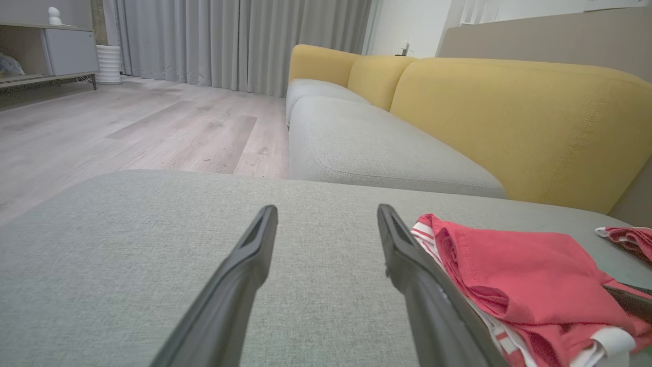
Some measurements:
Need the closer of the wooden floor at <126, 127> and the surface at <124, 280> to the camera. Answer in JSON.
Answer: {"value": "surface at <124, 280>"}
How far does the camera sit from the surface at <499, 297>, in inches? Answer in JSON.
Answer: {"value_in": 7}
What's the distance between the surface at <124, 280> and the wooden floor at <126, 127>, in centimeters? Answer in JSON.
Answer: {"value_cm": 175}
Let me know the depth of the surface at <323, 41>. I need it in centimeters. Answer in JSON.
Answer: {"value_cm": 332}
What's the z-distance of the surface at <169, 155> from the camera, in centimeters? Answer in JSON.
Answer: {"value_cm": 126}
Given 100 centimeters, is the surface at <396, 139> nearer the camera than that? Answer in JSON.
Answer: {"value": true}
